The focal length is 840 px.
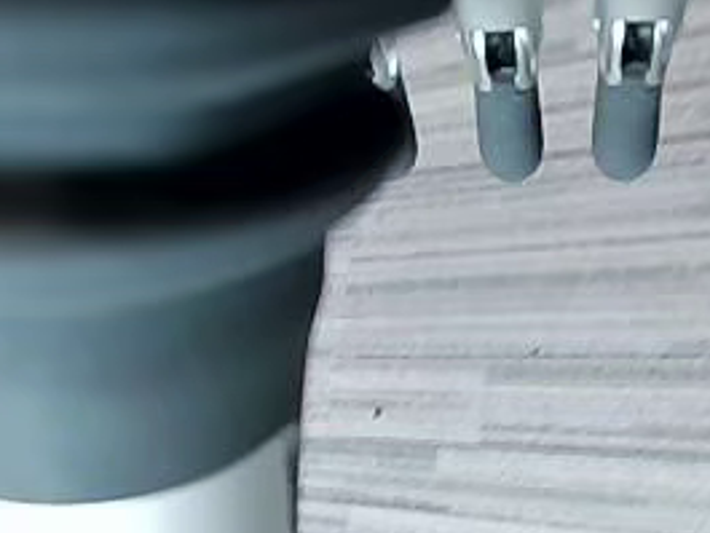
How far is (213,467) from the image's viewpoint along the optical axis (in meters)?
0.090

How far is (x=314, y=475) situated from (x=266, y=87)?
81.4 cm

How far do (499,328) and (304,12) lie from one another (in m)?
0.725

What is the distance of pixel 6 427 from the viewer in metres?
0.078

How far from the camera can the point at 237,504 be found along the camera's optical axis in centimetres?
12.3

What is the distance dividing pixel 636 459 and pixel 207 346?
2.108 feet

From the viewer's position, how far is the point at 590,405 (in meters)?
0.691

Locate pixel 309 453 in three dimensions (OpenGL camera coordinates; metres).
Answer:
(-0.045, -0.192, -0.855)

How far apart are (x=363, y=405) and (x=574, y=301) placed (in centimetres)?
23.9

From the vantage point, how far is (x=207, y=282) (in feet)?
0.220

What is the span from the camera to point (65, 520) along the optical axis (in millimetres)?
90

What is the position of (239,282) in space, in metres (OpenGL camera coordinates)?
(-0.009, -0.001, -0.071)

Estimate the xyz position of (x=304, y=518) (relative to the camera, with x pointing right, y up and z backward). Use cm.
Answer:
(-5.0, -25.2, -83.4)

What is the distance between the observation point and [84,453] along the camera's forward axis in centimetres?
8.1

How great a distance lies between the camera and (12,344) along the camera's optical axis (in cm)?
7.1

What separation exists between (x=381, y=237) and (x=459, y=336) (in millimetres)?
150

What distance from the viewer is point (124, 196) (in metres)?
0.062

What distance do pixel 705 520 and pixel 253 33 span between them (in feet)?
2.130
